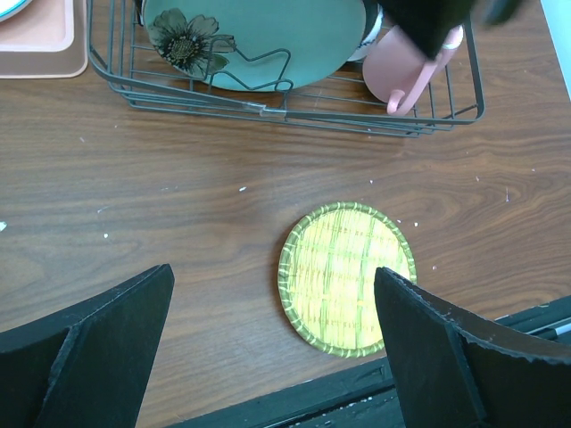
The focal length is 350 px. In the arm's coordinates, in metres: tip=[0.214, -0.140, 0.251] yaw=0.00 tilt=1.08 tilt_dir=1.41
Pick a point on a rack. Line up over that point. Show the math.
Rack: at (337, 102)
Where the gripper would land: (213, 285)
Offset right in the image ≈ 0.151 m
Offset up in the image ≈ 0.241 m
Image right, in the arm's axes = (cos(yaw), sin(yaw)) = (cos(0.00), sin(0.00)) = (1.000, 0.000)
Image up, in the arm's axes = (-sin(yaw), cos(yaw)) = (0.000, 1.000)
Move = offset right * image right + offset up * image up = 0.151 * (1.000, 0.000) + 0.241 * (0.000, 1.000) = (0.151, 0.241) m
Goal = tip + move = (0.214, -0.140) + (0.151, 0.241) = (0.365, 0.101) m
Distance to move = sqrt(0.151^2 + 0.241^2) = 0.284 m
Lined up already (within 0.02 m)? 0.284 >= 0.02, so no
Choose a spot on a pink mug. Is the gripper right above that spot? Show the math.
Pink mug: at (397, 71)
Where the gripper would land: (213, 285)
Offset right in the image ≈ 0.195 m
Offset up in the image ≈ 0.250 m
Image right, in the arm's axes = (cos(yaw), sin(yaw)) = (cos(0.00), sin(0.00)) = (1.000, 0.000)
Image up, in the arm's axes = (-sin(yaw), cos(yaw)) = (0.000, 1.000)
Move = offset right * image right + offset up * image up = 0.195 * (1.000, 0.000) + 0.250 * (0.000, 1.000) = (0.195, 0.250) m
Goal = tip + move = (0.214, -0.140) + (0.195, 0.250) = (0.409, 0.110) m
Distance to move = sqrt(0.195^2 + 0.250^2) = 0.317 m
Lined up (within 0.02 m)? 0.317 >= 0.02, so no
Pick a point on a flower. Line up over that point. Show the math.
Flower: at (185, 44)
Where the gripper would land: (213, 285)
Offset right in the image ≈ -0.047 m
Offset up in the image ≈ 0.230 m
Image right, in the arm's axes = (cos(yaw), sin(yaw)) = (cos(0.00), sin(0.00)) = (1.000, 0.000)
Image up, in the arm's axes = (-sin(yaw), cos(yaw)) = (0.000, 1.000)
Move = offset right * image right + offset up * image up = -0.047 * (1.000, 0.000) + 0.230 * (0.000, 1.000) = (-0.047, 0.230) m
Goal = tip + move = (0.214, -0.140) + (-0.047, 0.230) = (0.167, 0.090) m
Distance to move = sqrt((-0.047)^2 + 0.230^2) = 0.235 m
Lined up already (within 0.02 m)? 0.235 >= 0.02, so no
